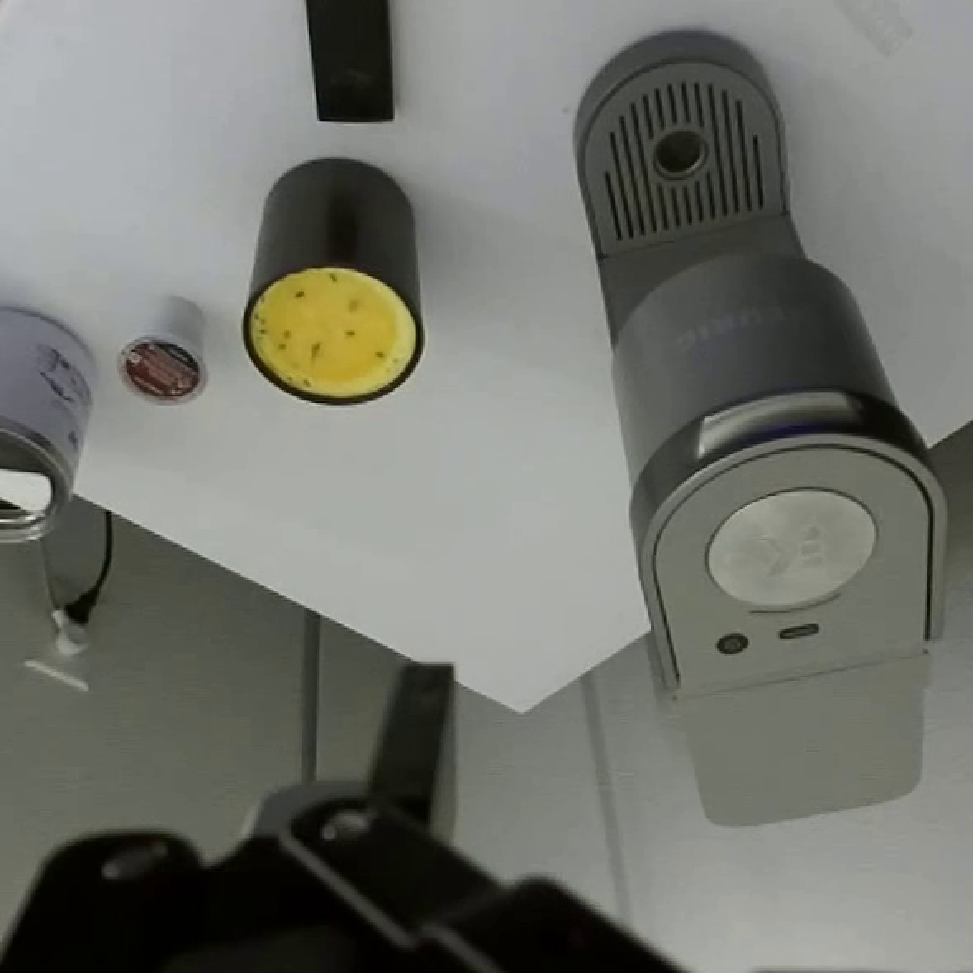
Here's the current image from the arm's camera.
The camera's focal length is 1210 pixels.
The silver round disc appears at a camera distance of 442 millimetres.
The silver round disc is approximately 61 millimetres in width.
